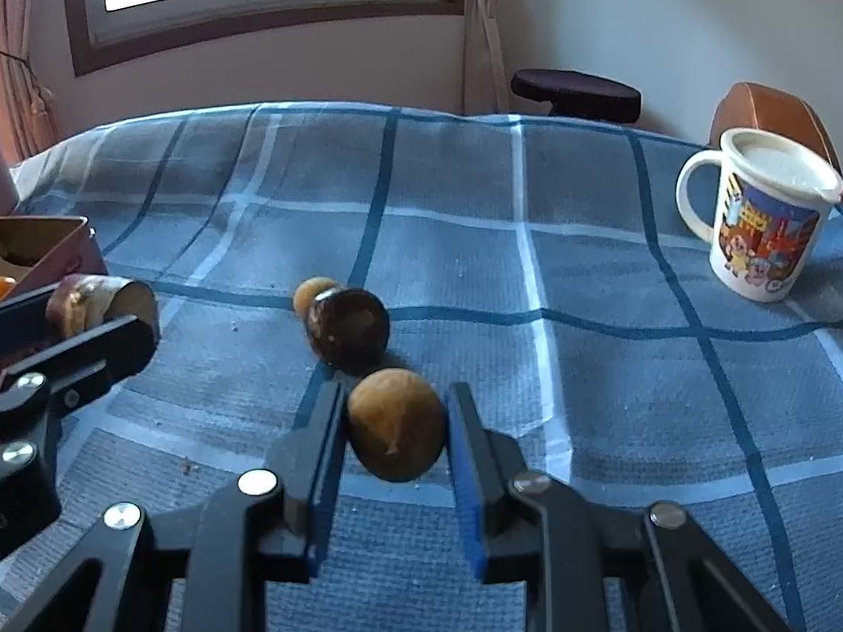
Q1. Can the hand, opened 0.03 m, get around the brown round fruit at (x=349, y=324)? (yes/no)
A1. No.

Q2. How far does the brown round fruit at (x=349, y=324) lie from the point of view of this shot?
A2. Roughly 0.208 m.

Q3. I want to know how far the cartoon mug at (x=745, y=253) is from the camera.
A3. Roughly 0.236 m.

